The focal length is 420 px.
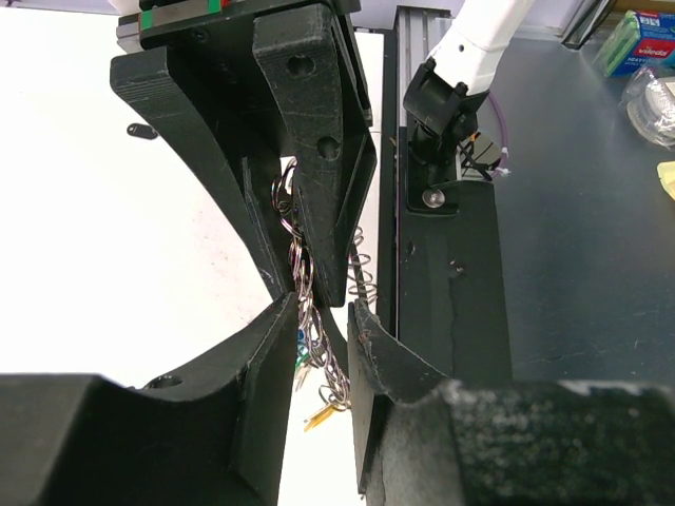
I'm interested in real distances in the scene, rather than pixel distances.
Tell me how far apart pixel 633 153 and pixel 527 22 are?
0.950ft

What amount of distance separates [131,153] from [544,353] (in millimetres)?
607

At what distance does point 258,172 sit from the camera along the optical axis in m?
0.175

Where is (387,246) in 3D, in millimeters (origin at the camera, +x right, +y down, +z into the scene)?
(68, -15, 543)

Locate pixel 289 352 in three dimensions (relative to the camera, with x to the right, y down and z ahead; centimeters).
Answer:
(-1.4, 2.8, 12.4)

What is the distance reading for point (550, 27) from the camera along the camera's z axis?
709 millimetres

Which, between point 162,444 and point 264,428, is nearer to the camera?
point 162,444

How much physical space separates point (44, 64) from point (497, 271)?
0.746 m

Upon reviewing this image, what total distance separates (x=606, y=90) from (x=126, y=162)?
0.750 metres

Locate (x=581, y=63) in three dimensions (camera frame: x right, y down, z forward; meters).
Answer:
(0.411, -0.324, 0.684)

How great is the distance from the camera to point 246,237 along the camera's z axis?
178 millimetres

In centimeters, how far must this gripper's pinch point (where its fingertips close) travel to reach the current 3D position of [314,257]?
3.2

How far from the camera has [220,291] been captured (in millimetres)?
508

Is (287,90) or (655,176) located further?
(655,176)

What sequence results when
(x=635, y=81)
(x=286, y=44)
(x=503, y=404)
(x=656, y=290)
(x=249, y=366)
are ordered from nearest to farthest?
(x=503, y=404) → (x=249, y=366) → (x=286, y=44) → (x=656, y=290) → (x=635, y=81)

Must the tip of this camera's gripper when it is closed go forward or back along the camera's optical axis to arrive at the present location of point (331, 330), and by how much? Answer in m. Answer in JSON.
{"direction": "forward", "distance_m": 0.046}

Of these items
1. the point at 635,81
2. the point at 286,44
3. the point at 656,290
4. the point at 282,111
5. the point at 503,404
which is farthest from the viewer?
the point at 635,81

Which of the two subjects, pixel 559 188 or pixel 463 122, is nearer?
pixel 463 122

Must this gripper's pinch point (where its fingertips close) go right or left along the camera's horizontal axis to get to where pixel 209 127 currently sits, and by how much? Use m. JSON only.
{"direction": "left", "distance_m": 0.039}

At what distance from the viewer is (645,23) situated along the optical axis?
0.612 m

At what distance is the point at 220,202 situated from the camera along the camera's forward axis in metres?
0.170

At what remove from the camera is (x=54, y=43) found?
0.662m

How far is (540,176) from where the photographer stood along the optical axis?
0.592 metres

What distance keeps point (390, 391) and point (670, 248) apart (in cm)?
65.7

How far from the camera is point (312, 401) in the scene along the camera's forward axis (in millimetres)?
462

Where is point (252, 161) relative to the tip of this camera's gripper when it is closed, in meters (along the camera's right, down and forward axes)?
(-0.029, -0.057, 0.023)

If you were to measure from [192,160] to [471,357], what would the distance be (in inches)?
16.69
